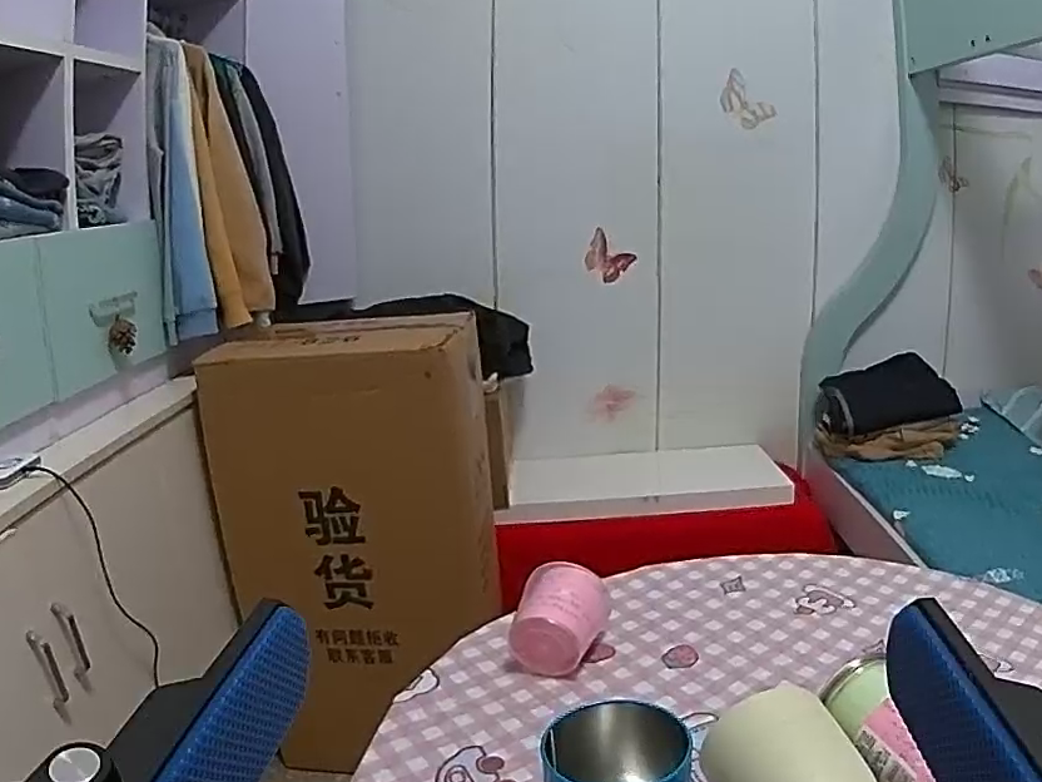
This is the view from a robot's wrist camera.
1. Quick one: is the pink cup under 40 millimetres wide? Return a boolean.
false
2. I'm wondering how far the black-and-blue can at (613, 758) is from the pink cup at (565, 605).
about 231 millimetres
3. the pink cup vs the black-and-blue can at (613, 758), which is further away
the pink cup
